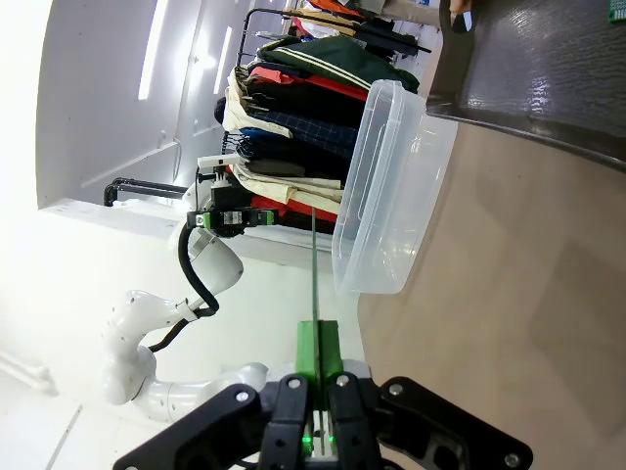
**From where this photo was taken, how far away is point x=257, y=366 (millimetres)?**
About 849 mm from the camera.

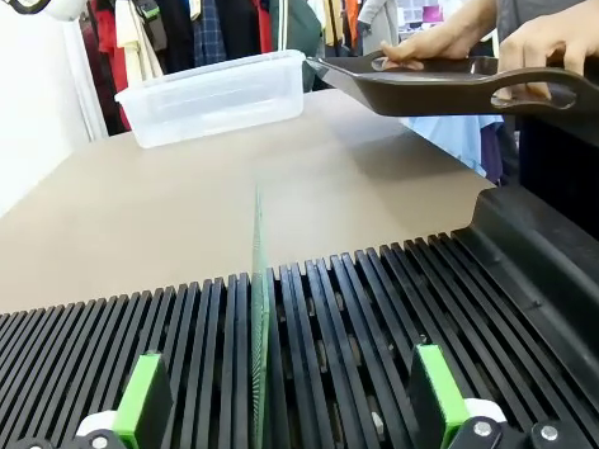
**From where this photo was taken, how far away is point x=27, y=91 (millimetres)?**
About 1686 mm from the camera.

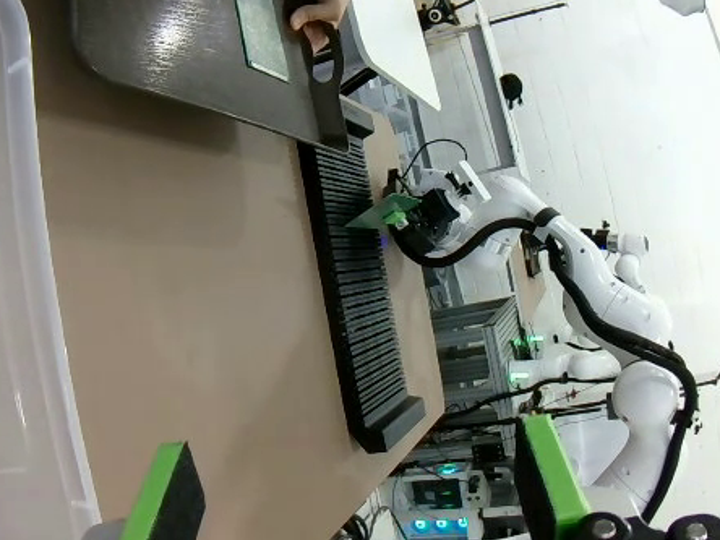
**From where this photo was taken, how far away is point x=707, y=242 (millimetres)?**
About 3413 mm from the camera.

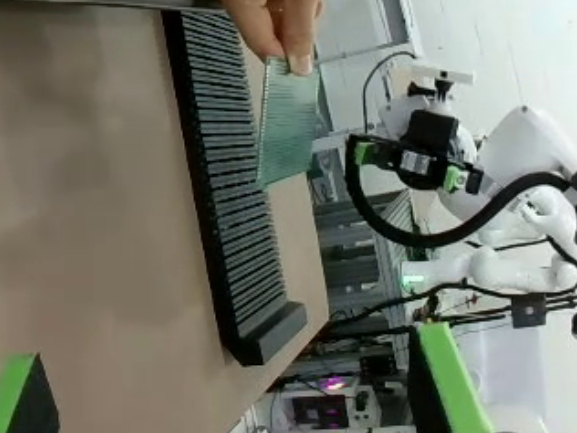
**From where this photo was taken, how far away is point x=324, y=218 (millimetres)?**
About 2918 mm from the camera.

